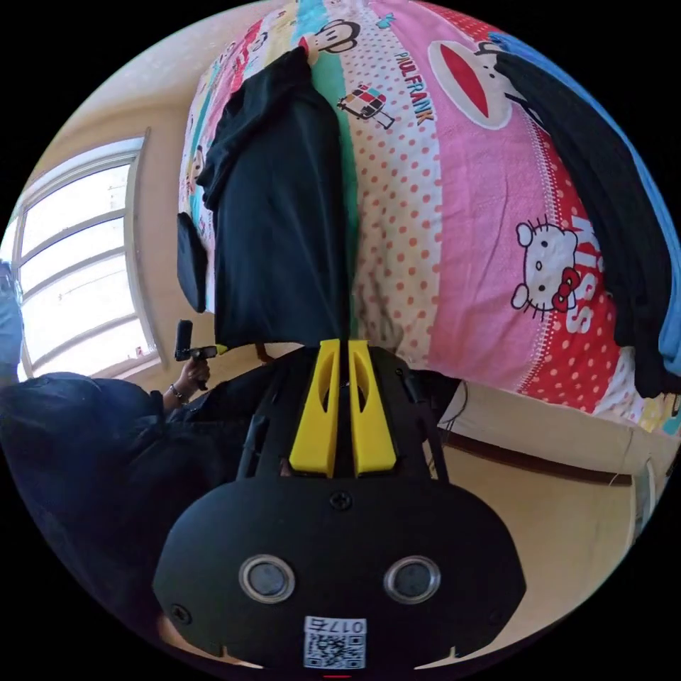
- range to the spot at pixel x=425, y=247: 7 in.
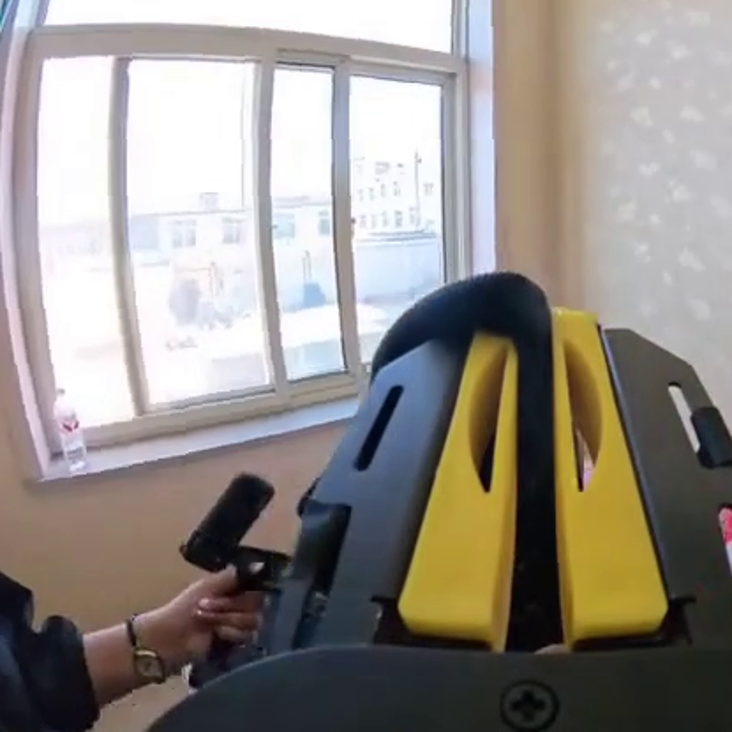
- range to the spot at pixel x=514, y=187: 76 in.
